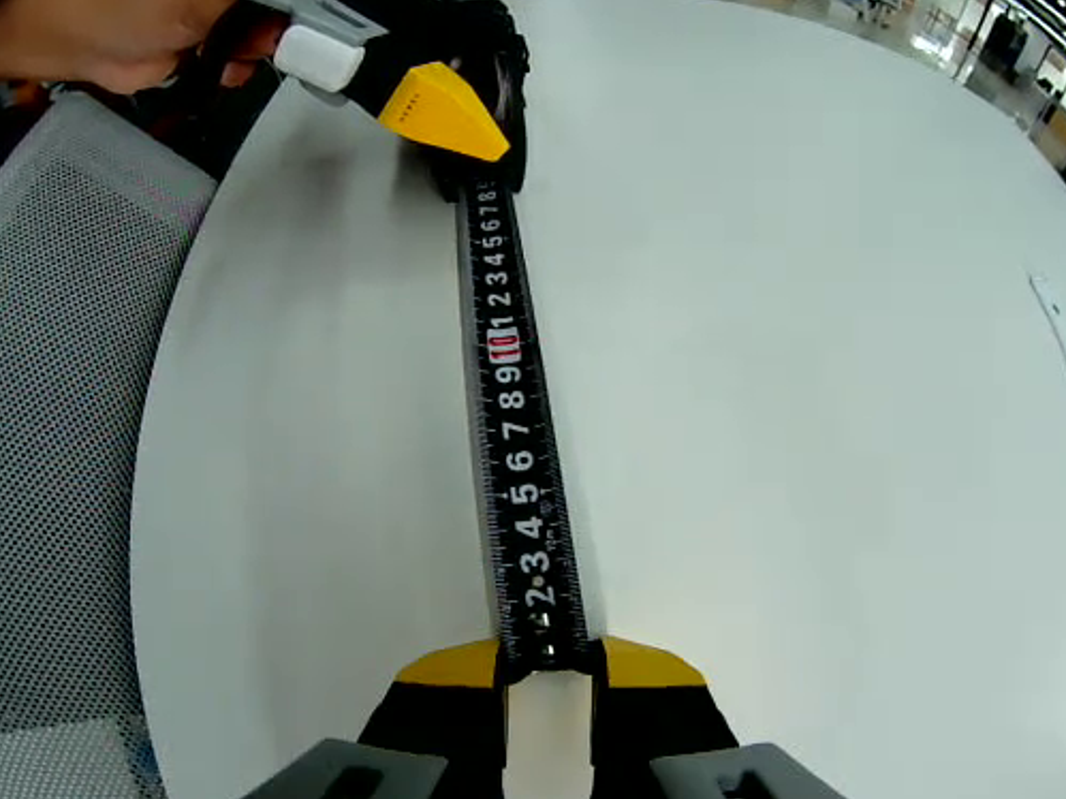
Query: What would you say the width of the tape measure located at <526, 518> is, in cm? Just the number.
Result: 2.2
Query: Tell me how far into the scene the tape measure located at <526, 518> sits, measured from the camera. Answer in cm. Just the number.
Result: 12.0
